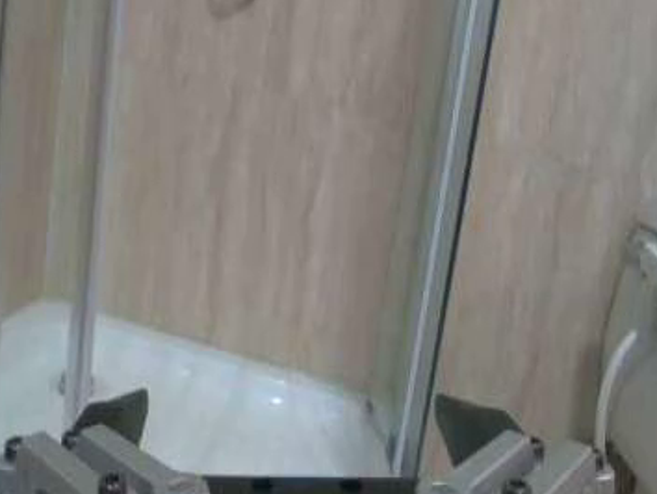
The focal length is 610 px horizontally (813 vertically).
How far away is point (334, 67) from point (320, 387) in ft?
1.71

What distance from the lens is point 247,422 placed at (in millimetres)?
1238

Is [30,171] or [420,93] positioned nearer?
[30,171]

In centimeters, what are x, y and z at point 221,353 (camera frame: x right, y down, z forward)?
(-24.1, 17.9, 135.9)

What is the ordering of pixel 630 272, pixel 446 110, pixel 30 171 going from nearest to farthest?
pixel 30 171 → pixel 446 110 → pixel 630 272

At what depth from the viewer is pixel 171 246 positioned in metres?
1.34

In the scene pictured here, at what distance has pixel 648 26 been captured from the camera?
127.6cm

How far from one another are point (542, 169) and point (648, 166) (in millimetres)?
205

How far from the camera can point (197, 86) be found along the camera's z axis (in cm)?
130.2

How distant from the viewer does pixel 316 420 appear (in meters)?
1.28

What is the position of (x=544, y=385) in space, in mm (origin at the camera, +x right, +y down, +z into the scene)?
(454, 218, 1358)

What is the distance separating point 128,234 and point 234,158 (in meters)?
0.28

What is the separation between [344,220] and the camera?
1324mm

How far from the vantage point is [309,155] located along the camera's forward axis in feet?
4.30

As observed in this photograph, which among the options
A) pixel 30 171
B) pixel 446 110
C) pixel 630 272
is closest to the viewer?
pixel 30 171

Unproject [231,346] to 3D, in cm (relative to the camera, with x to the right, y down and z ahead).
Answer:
(-22.0, 16.6, 135.8)

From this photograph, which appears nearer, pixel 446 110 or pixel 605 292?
pixel 446 110

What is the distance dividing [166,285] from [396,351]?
51.7 cm

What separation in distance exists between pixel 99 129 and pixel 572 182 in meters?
1.04

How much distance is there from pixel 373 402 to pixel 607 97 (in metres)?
0.67

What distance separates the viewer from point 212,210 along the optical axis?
132.8 cm

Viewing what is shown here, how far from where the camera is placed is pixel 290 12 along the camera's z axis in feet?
4.21
